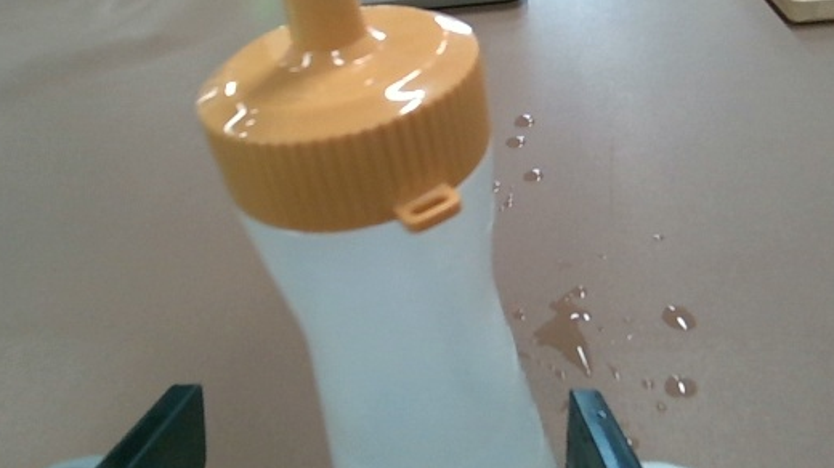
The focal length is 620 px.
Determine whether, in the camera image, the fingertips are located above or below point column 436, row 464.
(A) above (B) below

(A) above

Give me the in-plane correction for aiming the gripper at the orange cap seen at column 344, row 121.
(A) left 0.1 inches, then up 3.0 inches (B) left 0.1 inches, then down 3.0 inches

(A) left 0.1 inches, then up 3.0 inches

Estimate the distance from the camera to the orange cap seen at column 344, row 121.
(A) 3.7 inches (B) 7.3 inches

(A) 3.7 inches

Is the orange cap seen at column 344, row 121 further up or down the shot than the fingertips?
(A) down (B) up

(B) up

